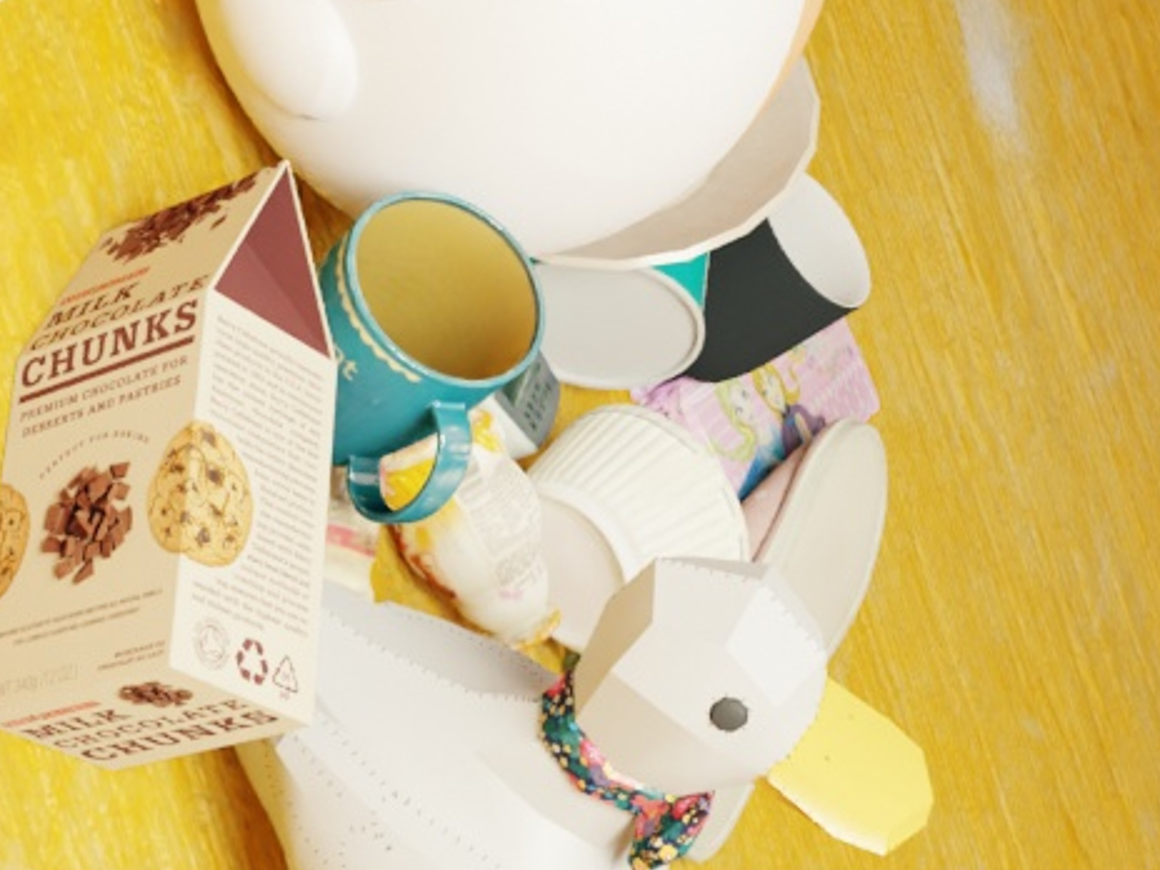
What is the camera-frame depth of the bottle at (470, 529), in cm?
99.0
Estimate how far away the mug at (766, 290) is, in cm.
119.7
